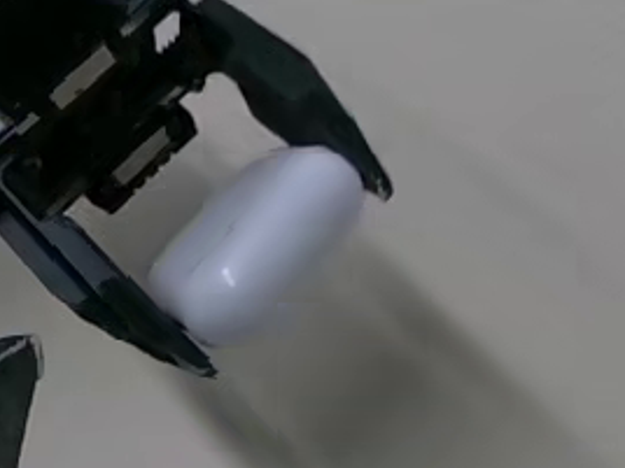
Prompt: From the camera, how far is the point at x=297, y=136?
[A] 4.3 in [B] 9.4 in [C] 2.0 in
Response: B

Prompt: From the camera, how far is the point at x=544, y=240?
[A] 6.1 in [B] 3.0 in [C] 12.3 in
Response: C

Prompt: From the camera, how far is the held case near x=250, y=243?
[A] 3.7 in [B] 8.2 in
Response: B

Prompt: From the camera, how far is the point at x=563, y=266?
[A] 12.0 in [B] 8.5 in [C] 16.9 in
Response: A

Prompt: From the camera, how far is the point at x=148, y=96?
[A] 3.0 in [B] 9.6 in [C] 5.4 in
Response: B

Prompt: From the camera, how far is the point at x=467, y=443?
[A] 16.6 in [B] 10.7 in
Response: B

